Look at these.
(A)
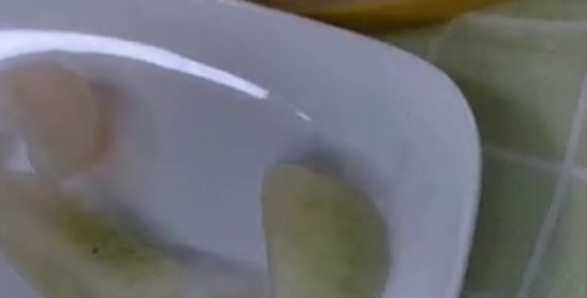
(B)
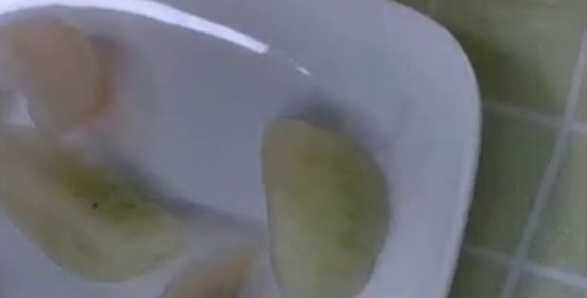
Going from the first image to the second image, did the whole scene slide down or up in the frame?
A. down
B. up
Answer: B.
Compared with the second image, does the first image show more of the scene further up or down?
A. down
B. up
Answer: B.
